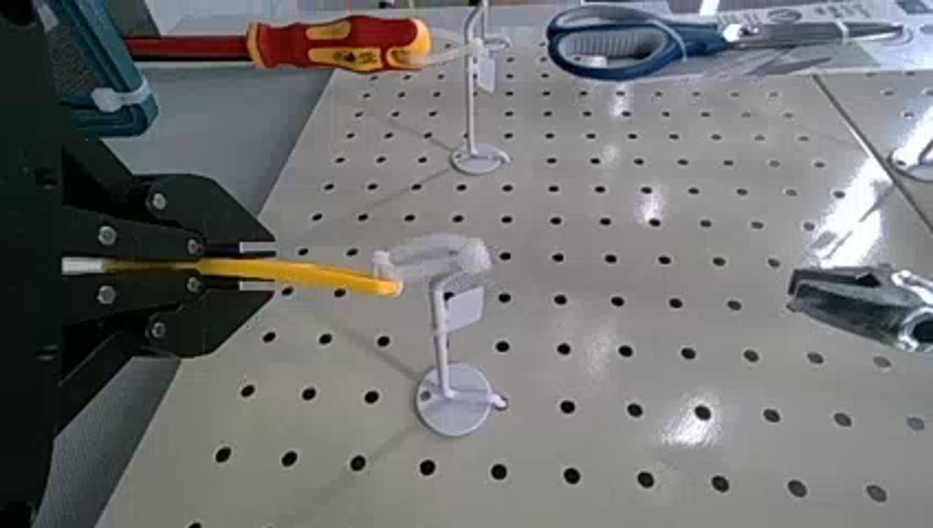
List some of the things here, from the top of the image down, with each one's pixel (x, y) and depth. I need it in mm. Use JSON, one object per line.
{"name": "blue handled scissors", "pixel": [593, 40], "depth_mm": 244}
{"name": "red yellow screwdriver", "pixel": [353, 42], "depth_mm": 251}
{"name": "white plastic stand", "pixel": [478, 159], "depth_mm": 319}
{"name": "metal pliers", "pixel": [887, 304], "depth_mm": 118}

